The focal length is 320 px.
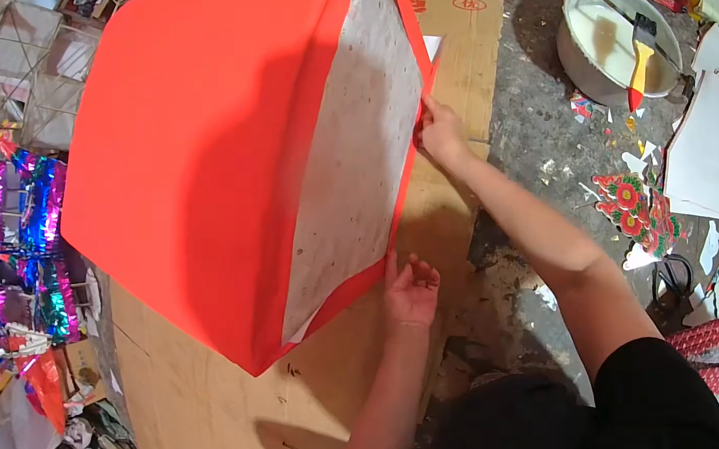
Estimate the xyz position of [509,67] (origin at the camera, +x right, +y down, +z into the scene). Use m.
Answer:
(0.244, -0.270, 0.444)

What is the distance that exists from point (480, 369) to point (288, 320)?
38.9 cm

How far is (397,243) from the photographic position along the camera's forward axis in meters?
0.51

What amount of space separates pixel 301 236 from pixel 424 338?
25.4cm

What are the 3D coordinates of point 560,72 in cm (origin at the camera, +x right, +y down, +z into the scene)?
(33.1, -26.6, 41.2)

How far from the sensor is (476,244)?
0.47 metres

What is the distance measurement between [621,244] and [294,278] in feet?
1.64

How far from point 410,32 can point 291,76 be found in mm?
243

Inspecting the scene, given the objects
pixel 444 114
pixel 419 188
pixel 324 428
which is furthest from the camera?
pixel 324 428

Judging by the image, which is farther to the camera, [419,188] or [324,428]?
[324,428]

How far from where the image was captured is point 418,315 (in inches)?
15.90

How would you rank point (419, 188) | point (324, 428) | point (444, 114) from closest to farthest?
point (444, 114) < point (419, 188) < point (324, 428)

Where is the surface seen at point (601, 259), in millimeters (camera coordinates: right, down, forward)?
(237, 31, 243)

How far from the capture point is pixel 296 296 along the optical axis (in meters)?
0.22

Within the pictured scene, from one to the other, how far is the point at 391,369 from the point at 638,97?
488 millimetres

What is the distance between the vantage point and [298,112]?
0.18 metres

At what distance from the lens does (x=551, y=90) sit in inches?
16.62

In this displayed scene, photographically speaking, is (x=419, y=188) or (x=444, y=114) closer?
(x=444, y=114)

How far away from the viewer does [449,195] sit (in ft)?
1.58

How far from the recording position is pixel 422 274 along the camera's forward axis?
452 mm

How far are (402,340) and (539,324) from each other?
23.8cm

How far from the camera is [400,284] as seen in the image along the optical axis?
431 mm
